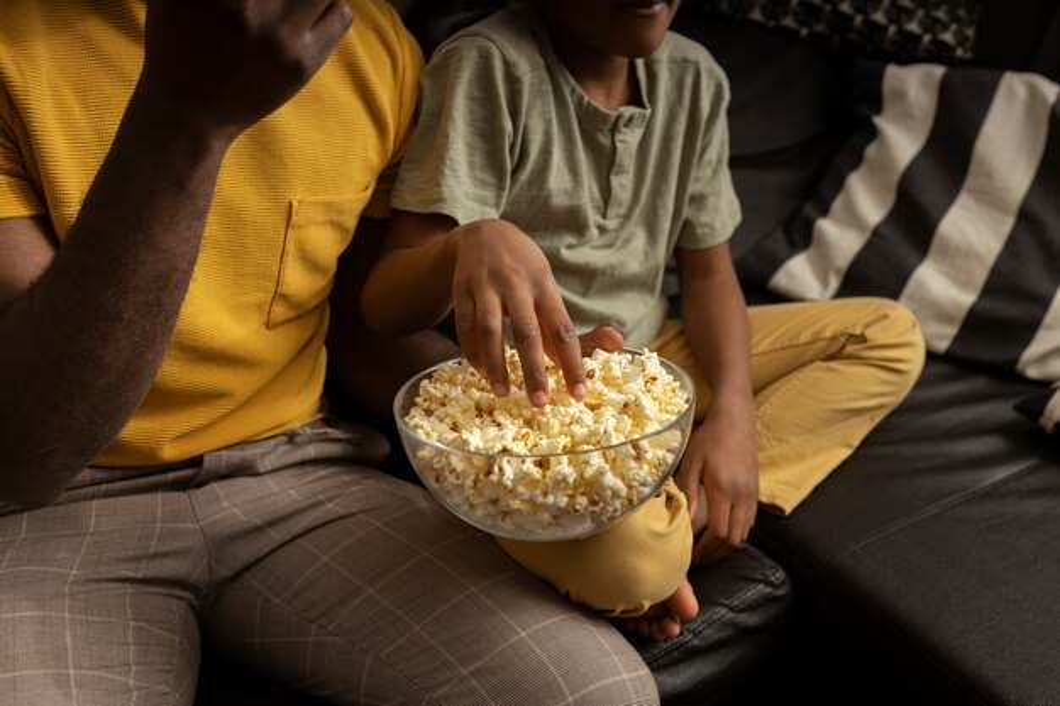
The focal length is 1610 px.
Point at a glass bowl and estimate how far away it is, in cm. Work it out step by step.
Position in the image: (549, 474)
Edges: (410, 457), (688, 434)
Apparent size = √((688 − 410)² + (457 − 434)²) = 279 px
Real size ≈ 23.5 cm
Distance = focal length × real size ÷ apparent size = 1610 × 23.5 ÷ 279 = 135.6 cm
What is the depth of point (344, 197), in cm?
160.8
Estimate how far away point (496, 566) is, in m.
1.554
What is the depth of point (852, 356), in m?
1.911
